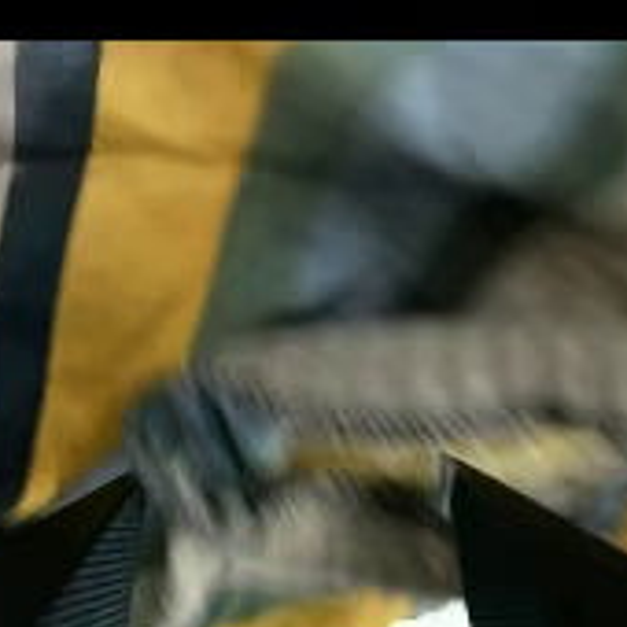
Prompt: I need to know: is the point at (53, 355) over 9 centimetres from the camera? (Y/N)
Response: Y

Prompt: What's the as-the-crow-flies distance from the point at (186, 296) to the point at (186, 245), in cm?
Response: Around 1.4 centimetres, point to point.

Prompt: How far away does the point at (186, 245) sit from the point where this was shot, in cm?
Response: Roughly 21.6 centimetres.

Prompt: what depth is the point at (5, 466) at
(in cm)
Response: 22.2 centimetres.

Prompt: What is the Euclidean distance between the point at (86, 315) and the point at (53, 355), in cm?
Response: Approximately 1.3 centimetres.

